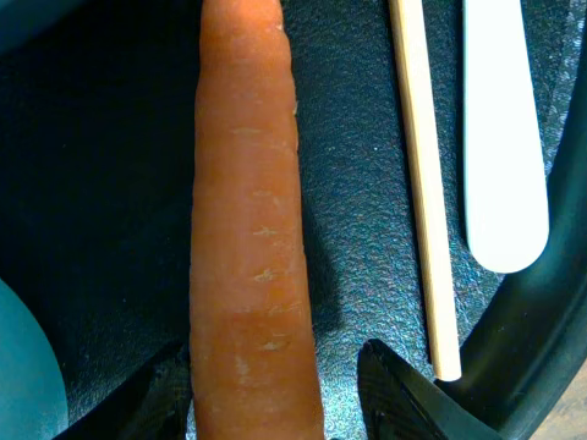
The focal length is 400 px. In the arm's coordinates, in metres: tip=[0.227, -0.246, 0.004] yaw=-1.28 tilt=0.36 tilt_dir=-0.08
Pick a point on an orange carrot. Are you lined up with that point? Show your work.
Orange carrot: pixel (257, 402)
Going straight down, the gripper lands at: (271, 360)
Error right in the image ≈ -0.006 m
Error up in the image ≈ 0.003 m
Image right, in the arm's axes = (cos(yaw), sin(yaw)) = (cos(-1.28), sin(-1.28)) = (0.287, -0.958)
Image up, in the arm's axes = (-sin(yaw), cos(yaw)) = (0.958, 0.287)
Move = error right * image right + error up * image up = -0.006 * (0.287, -0.958) + 0.003 * (0.958, 0.287) = (0.001, 0.007) m
New position = tip + move = (0.227, -0.246) + (0.001, 0.007) = (0.228, -0.239) m
Length of the move = sqrt(0.001^2 + 0.007^2) = 0.007 m
Lined up (within 0.02 m)? 0.007 < 0.02, so yes
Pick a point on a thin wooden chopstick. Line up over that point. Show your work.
Thin wooden chopstick: pixel (442, 347)
Going straight down, the gripper lands at: (271, 360)
Error right in the image ≈ 0.047 m
Error up in the image ≈ -0.003 m
Image right, in the arm's axes = (cos(yaw), sin(yaw)) = (cos(-1.28), sin(-1.28)) = (0.287, -0.958)
Image up, in the arm's axes = (-sin(yaw), cos(yaw)) = (0.958, 0.287)
Move = error right * image right + error up * image up = 0.047 * (0.287, -0.958) + (-0.003) * (0.958, 0.287) = (0.011, -0.046) m
New position = tip + move = (0.227, -0.246) + (0.011, -0.046) = (0.238, -0.292) m
Length of the move = sqrt(0.011^2 + (-0.046)^2) = 0.047 m
Already lined up (within 0.02 m)? 0.047 >= 0.02, so no
